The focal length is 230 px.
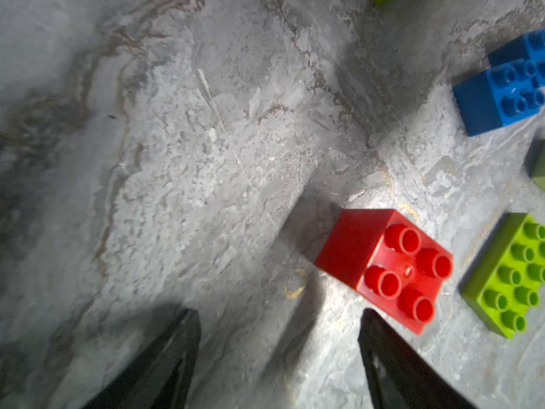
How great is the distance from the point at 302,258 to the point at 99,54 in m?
0.127

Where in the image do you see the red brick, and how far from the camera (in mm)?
(383,261), 88 mm

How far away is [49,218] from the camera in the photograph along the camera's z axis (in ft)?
0.314

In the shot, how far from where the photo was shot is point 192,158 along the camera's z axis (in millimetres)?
107

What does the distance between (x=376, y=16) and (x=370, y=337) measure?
15.9 centimetres

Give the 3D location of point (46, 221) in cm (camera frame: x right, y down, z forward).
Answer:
(-9.0, 0.6, 9.5)

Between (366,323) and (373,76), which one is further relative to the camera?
(373,76)

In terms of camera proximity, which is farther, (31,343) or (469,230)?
(469,230)

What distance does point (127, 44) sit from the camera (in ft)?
0.337

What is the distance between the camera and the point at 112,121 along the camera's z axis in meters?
0.101

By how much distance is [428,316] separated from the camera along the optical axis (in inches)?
3.43

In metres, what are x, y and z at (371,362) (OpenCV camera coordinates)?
(0.038, 0.056, 0.089)

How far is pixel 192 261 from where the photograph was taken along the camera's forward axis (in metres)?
0.105

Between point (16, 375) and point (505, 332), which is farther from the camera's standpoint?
point (505, 332)

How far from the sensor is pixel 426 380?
60 millimetres

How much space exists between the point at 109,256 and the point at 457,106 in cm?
20.5

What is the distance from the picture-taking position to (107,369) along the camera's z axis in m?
0.098

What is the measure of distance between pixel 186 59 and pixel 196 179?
54 mm
